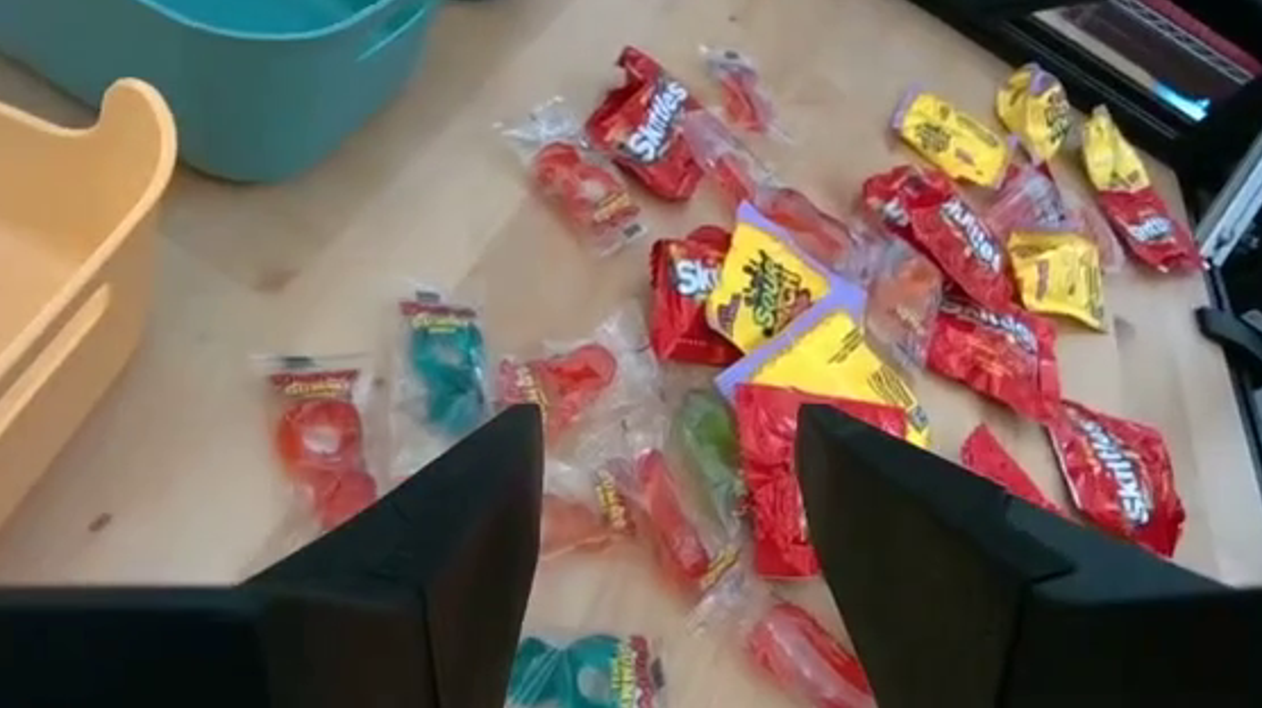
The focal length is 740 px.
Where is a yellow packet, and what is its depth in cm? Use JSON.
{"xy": [945, 135], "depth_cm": 47.3}
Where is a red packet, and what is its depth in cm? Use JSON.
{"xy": [1111, 452], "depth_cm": 35.3}
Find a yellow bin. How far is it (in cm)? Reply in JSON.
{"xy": [12, 198], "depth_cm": 20.8}
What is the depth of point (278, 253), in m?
0.256
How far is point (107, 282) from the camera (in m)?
0.159
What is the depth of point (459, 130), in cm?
32.3
